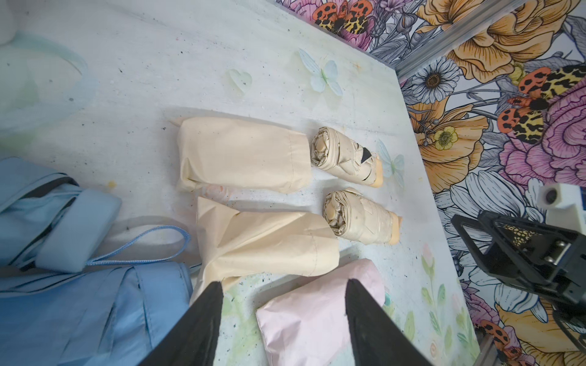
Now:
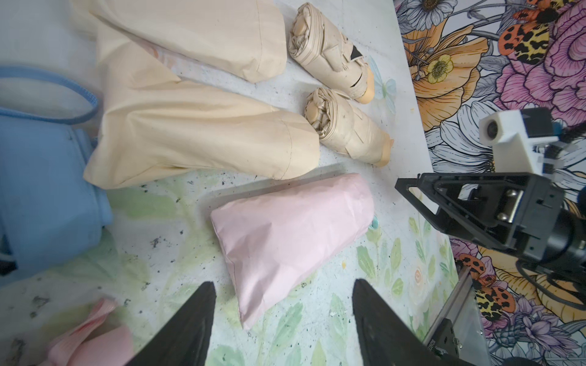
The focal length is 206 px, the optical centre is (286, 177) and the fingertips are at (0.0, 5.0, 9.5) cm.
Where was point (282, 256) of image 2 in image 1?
[309, 349]
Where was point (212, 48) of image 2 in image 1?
[260, 182]
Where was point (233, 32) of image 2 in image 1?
[274, 166]
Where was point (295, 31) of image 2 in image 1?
[317, 147]
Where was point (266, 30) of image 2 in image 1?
[296, 157]
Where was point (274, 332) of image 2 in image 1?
out of view
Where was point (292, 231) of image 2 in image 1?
[317, 325]
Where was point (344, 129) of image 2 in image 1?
[357, 227]
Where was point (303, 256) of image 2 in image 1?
[325, 348]
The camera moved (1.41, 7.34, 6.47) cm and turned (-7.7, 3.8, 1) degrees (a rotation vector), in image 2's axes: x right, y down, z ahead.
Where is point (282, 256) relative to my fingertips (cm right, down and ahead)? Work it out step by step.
Same point in image 1: (309, 349)
Lens distortion: small, but non-square pixels can throw off triangulation
Estimated depth ≈ 15.8 cm
Right of the camera ≈ -0.4 cm
Down from the camera ≈ 5.7 cm
From the fingertips = (right, down, depth) - fingertips = (-0.4, 5.7, 15.8) - (0.0, 5.0, 9.5) = (-0.4, 0.7, 6.3) cm
Between the fingers? no
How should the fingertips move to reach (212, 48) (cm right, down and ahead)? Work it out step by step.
Same point in image 1: (260, 182)
Lens distortion: small, but non-square pixels can throw off triangulation
Estimated depth ≈ 16.8 cm
Right of the camera ≈ -6.0 cm
Down from the camera ≈ -9.9 cm
From the fingertips = (right, down, depth) - fingertips = (-6.0, -9.9, 16.8) - (0.0, 5.0, 9.5) = (-6.0, -14.9, 7.3) cm
Between the fingers? no
